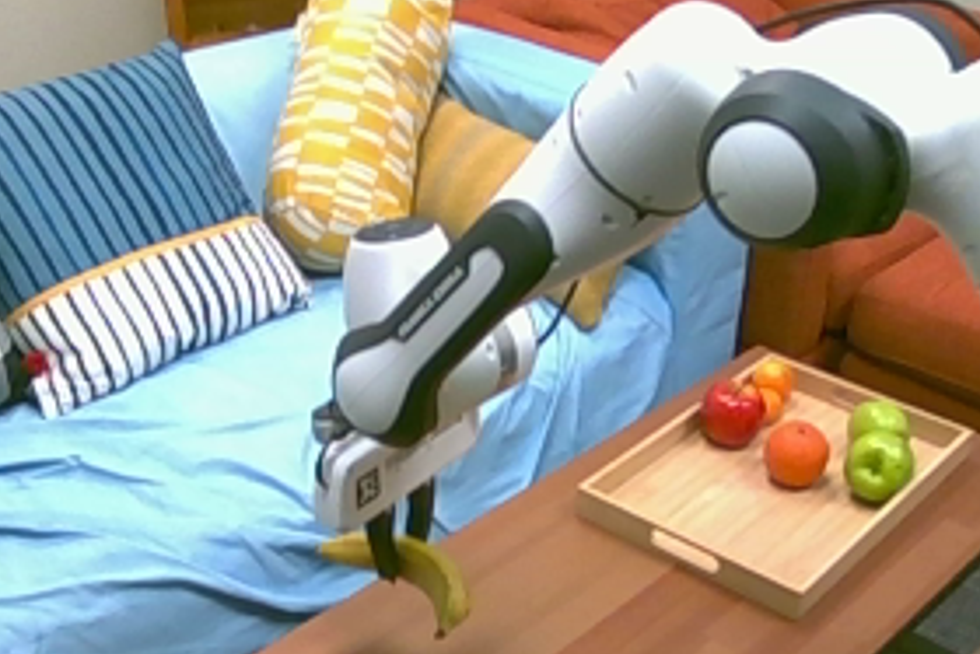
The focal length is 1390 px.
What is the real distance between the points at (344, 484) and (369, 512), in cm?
5.1
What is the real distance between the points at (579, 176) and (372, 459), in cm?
36.7
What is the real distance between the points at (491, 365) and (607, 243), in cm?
17.7
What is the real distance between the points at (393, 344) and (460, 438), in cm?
28.2
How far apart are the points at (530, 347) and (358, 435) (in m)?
0.176
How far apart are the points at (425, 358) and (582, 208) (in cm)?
16.9
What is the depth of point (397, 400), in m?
1.052
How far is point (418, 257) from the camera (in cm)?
113.0
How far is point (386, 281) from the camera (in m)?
1.134
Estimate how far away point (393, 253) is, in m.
1.127
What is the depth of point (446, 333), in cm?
101.3
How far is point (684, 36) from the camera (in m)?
0.876
